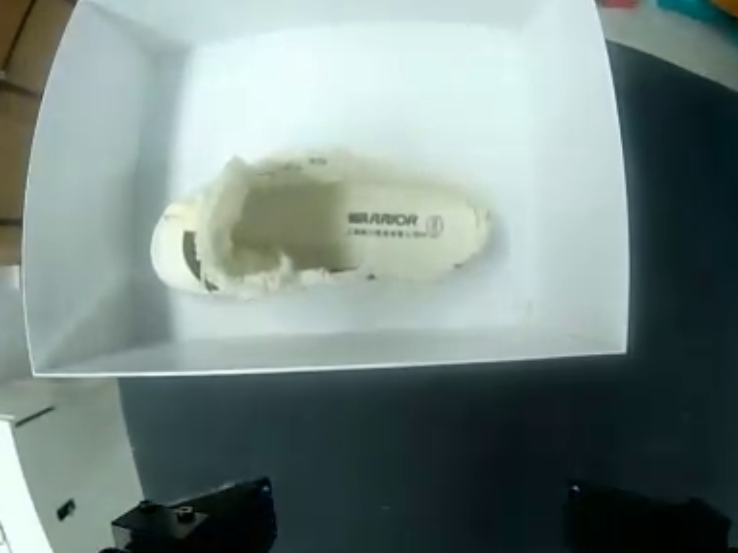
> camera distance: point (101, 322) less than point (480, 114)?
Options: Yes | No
Yes
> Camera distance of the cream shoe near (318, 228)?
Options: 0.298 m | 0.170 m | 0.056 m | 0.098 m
0.298 m
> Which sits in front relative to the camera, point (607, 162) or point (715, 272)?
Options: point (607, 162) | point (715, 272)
point (607, 162)
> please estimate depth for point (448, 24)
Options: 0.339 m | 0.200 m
0.339 m
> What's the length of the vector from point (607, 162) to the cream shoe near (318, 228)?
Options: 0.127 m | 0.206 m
0.206 m
